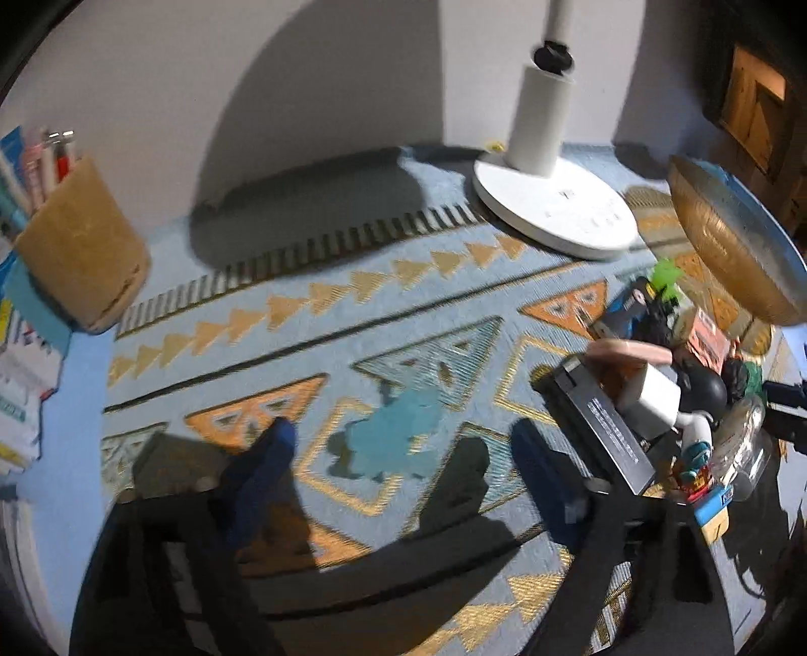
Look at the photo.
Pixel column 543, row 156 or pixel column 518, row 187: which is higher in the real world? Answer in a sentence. Pixel column 543, row 156 is higher.
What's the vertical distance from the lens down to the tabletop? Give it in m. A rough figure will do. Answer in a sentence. It's 0.14 m up.
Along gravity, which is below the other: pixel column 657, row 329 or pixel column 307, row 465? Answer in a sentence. It's pixel column 307, row 465.
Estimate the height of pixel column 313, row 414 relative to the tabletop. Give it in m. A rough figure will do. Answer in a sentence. It's 0.00 m up.
